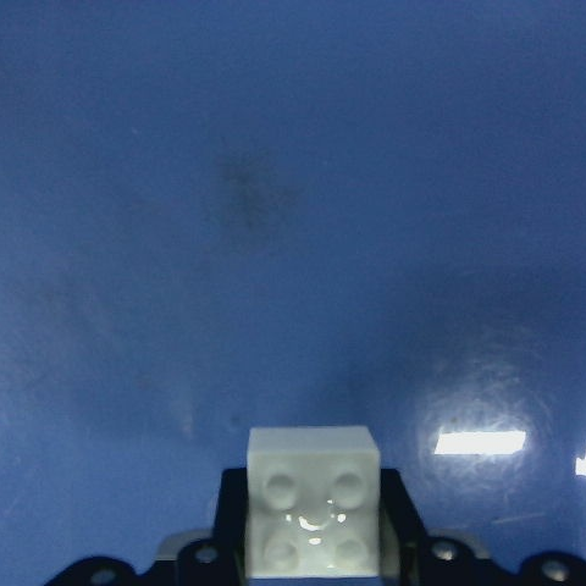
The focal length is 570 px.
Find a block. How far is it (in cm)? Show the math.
Position in the image: (313, 476)
Edge pixels: (249, 501), (377, 501)
Apparent size = 377 − 249 = 128 px
Actual size ≈ 2.9 cm
Distance from the camera = focal length × actual size ÷ apparent size = 570 × 2.9 ÷ 128 = 12.9 cm
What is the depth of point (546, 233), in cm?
16.5
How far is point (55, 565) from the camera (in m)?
0.18
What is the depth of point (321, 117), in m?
0.16
